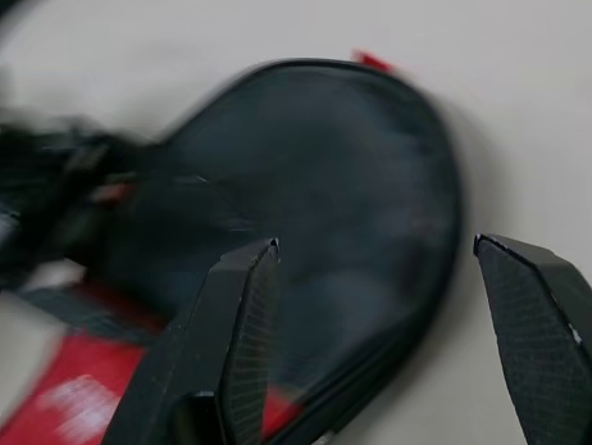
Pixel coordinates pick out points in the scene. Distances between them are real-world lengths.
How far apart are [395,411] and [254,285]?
0.356 feet

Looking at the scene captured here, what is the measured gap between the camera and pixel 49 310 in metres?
0.191

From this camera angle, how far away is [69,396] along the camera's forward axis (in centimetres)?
20.2

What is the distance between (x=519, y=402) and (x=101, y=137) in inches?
8.14

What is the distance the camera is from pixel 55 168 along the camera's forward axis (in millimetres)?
211

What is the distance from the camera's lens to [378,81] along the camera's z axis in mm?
221

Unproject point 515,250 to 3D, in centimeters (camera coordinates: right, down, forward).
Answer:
(3.9, 0.5, 8.7)

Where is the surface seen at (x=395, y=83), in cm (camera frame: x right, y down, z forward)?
(4.3, -6.0, 21.6)

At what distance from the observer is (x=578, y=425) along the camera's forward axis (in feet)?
0.211

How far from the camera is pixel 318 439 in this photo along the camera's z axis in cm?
15.8

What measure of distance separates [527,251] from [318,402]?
0.311 ft

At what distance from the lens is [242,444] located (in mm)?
67

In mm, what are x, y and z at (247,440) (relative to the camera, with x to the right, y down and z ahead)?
(-7, 30, 70)

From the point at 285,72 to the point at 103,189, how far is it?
101 millimetres

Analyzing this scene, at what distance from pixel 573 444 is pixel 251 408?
44mm

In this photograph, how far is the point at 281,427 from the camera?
15.8 cm

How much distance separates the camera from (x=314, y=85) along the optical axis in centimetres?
23.4
